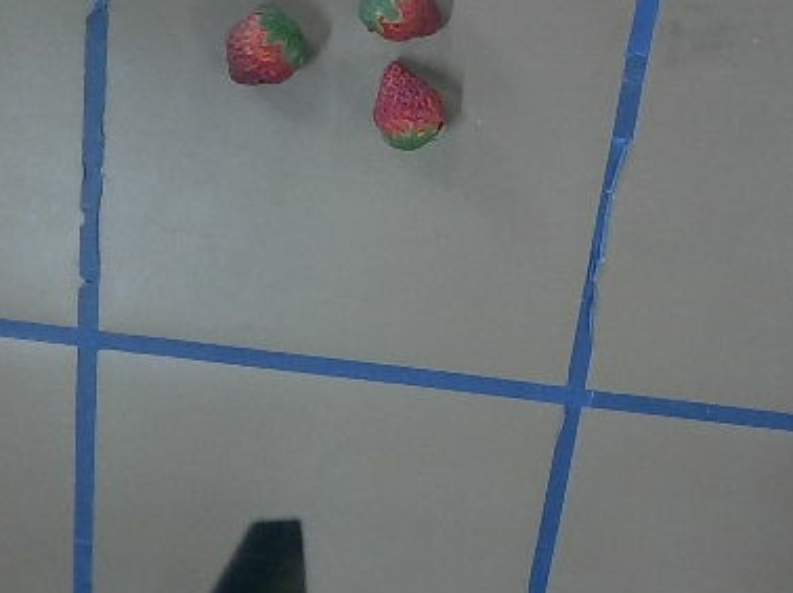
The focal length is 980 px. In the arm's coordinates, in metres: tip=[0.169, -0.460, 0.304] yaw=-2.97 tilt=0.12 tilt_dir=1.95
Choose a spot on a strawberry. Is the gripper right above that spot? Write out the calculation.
Strawberry: pixel (408, 110)
Going straight down, the gripper lands at: (535, 164)
Error right in the image ≈ -0.055 m
Error up in the image ≈ 0.032 m
Image right, in the arm's axes = (cos(yaw), sin(yaw)) = (cos(-2.97), sin(-2.97)) = (-0.985, -0.171)
Image up, in the arm's axes = (-sin(yaw), cos(yaw)) = (0.171, -0.985)
Move = error right × image right + error up × image up = -0.055 × (-0.985, -0.171) + 0.032 × (0.171, -0.985) = (0.060, -0.022) m
New position = tip + move = (0.169, -0.460) + (0.060, -0.022) = (0.229, -0.482) m
Distance to move = √(0.060² + (-0.022)²) = 0.064 m
Lined up (within 0.02 m)? 0.064 ≥ 0.02, so no
